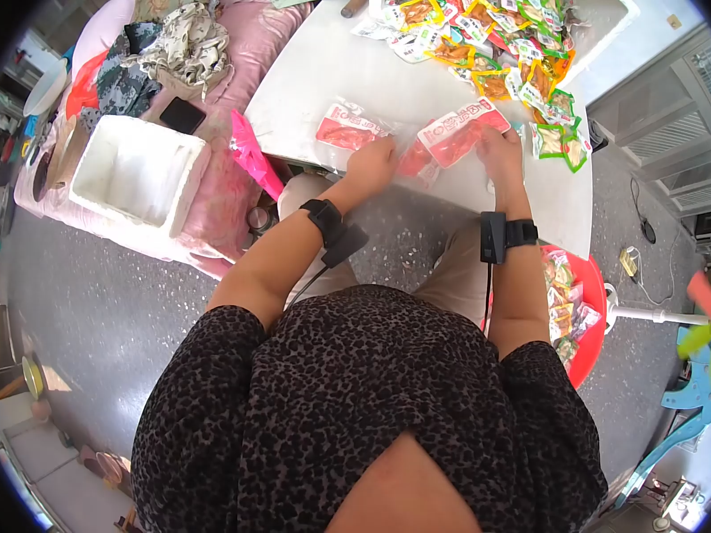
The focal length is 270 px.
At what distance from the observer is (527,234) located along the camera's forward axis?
31.7cm

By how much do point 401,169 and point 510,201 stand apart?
19.1cm

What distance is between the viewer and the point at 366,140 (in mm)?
434

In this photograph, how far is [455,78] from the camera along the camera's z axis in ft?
1.489

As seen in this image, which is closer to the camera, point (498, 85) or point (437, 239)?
point (498, 85)

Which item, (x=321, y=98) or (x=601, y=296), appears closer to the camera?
(x=321, y=98)

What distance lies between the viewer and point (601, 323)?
73.4 cm

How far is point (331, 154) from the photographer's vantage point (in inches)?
17.41

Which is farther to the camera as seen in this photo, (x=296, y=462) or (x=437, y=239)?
(x=437, y=239)

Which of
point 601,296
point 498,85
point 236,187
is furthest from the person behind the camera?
point 601,296

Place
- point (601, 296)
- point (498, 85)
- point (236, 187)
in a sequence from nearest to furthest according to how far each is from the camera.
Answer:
1. point (498, 85)
2. point (236, 187)
3. point (601, 296)

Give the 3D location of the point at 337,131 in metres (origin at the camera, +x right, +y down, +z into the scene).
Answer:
(-0.034, -0.239, 0.440)

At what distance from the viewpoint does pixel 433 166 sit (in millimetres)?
437

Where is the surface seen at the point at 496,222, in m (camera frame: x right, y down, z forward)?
(0.181, -0.057, 0.314)

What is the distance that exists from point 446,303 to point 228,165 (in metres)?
0.553

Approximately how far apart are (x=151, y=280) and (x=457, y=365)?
1.175 m

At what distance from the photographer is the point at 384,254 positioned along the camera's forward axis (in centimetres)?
91.0

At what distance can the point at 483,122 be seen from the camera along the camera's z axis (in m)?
0.346

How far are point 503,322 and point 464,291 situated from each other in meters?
0.157

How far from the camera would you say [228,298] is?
0.274 meters

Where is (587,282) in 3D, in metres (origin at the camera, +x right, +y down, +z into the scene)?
(0.927, 0.065, 0.797)

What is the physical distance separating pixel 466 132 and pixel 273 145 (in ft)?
1.099

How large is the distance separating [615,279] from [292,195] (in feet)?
4.962
